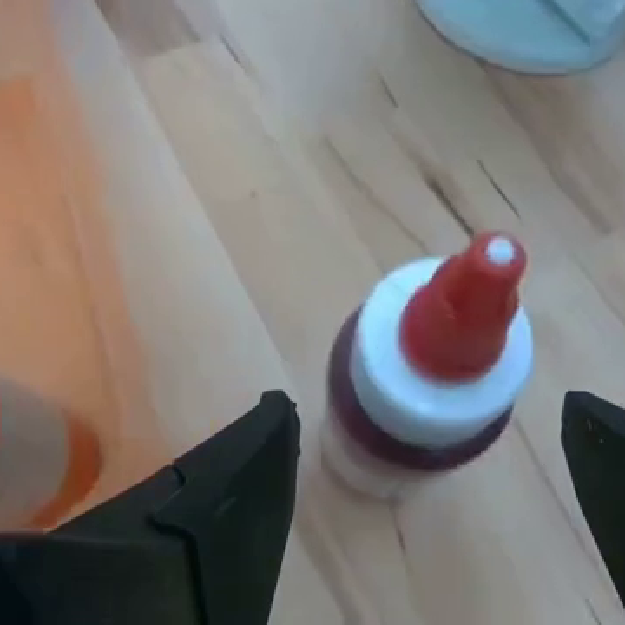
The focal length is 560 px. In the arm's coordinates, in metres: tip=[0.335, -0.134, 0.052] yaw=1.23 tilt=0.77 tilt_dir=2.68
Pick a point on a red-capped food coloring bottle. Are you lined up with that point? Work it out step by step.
Red-capped food coloring bottle: pixel (433, 355)
Going straight down, the gripper lands at: (433, 411)
Error right in the image ~ -0.007 m
Error up in the image ~ 0.000 m
Image right, in the arm's axes = (cos(yaw), sin(yaw)) = (cos(1.23), sin(1.23)) = (0.334, 0.942)
Image up, in the arm's axes = (-sin(yaw), cos(yaw)) = (-0.942, 0.334)
Move = error right * image right + error up * image up = -0.007 * (0.334, 0.942) + 0.000 * (-0.942, 0.334) = (-0.002, -0.007) m
Goal = tip + move = (0.335, -0.134) + (-0.002, -0.007) = (0.333, -0.141) m
Length of the move = sqrt((-0.002)**2 + (-0.007)**2) = 0.007 m
Lined up (within 0.02 m)? 0.007 < 0.02, so yes
